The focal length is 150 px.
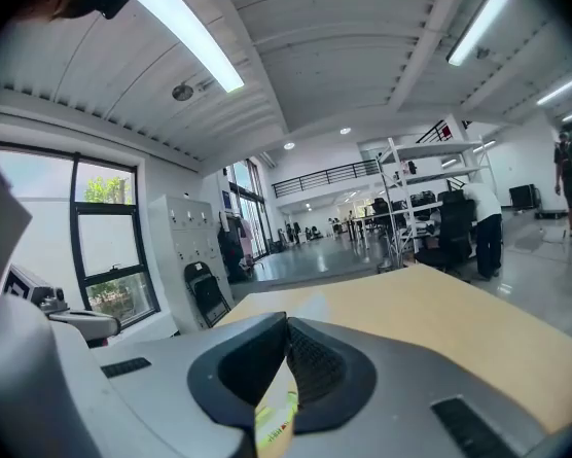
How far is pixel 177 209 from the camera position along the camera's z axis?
67.30 inches

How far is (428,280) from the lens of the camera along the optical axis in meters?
0.481

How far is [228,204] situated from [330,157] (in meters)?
3.245

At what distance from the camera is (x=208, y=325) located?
1.506m

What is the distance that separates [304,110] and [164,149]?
2231mm

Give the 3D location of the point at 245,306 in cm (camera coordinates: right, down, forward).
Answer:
(-20.8, 38.8, 71.9)

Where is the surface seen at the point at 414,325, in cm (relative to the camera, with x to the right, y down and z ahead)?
(34.5, 25.5, 29.8)

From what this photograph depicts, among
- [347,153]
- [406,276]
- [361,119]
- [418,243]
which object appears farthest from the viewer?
[347,153]

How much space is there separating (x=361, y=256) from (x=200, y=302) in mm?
2632

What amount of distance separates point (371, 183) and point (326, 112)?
2.840m

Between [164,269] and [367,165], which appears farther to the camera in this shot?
[367,165]

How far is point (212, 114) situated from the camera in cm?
173.9

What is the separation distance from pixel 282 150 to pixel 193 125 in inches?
131.25

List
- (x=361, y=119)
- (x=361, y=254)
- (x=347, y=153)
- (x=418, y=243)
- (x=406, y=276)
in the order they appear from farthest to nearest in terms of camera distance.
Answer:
(x=347, y=153) > (x=361, y=254) > (x=361, y=119) > (x=418, y=243) > (x=406, y=276)

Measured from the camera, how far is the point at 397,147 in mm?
1633

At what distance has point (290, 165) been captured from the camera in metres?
4.669

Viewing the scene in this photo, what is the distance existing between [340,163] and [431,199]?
3210 mm

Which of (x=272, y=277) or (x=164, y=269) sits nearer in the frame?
(x=164, y=269)

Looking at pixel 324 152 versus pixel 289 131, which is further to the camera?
pixel 324 152

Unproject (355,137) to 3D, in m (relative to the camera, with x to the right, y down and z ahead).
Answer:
(2.127, -2.876, 4.243)

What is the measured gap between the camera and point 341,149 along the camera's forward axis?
14.340 ft

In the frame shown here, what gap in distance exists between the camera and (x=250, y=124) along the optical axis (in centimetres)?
215.1

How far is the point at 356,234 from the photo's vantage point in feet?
13.927
